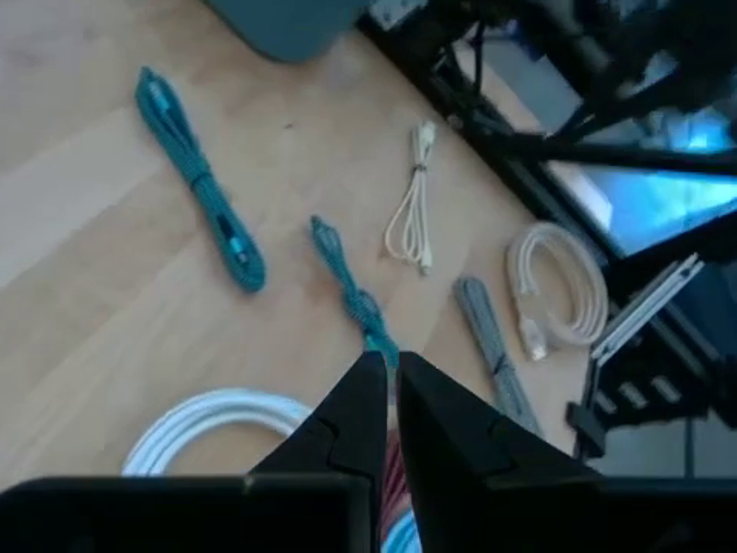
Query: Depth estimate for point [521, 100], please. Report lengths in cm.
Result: Roughly 66.6 centimeters from the viewpoint.
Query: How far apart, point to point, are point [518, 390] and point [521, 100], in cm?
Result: About 41.1 centimeters apart.
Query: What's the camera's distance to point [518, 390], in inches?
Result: I'd estimate 17.0 inches.
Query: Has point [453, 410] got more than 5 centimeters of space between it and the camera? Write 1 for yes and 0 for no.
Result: 1
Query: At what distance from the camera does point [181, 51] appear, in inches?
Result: Maybe 14.7 inches.
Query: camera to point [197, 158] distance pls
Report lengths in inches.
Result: Roughly 13.0 inches.
